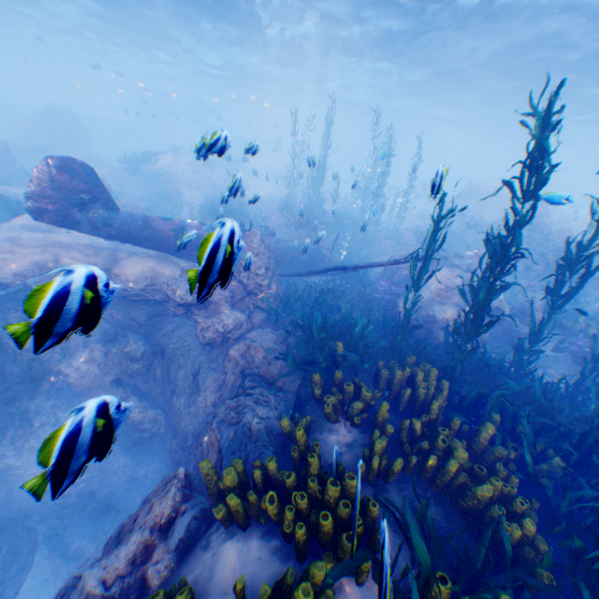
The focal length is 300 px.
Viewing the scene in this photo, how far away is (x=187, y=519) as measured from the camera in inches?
150

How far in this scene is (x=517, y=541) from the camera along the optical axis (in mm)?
3445

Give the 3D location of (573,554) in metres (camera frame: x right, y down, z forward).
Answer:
(3.04, 2.83, 3.33)

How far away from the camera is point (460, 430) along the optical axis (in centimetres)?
491

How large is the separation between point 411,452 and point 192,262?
9.67 metres

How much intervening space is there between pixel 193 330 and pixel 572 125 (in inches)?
1763

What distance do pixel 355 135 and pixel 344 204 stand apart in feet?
167

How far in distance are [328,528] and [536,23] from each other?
2371 cm

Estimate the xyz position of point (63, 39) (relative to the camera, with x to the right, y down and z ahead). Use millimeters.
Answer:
(-26310, -28915, 33344)

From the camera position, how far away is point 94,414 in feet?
6.89

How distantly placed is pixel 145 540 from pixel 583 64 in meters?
30.3

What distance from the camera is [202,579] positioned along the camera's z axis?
3.16 m

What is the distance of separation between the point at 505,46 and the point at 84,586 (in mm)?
28005

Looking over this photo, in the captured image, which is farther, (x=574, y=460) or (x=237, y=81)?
(x=237, y=81)

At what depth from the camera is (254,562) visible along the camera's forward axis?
3148mm

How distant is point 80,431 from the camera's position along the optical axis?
2.01 metres

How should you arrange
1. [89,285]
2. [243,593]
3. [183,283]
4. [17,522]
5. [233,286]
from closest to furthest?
[89,285]
[243,593]
[183,283]
[233,286]
[17,522]

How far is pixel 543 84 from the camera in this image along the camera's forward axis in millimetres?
22859

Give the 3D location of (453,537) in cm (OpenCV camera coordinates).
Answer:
(169, 261, 328)

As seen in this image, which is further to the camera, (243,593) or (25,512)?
(25,512)

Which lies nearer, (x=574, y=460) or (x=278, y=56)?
(x=574, y=460)

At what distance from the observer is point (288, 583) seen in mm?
2666

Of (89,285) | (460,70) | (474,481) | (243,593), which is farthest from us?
(460,70)
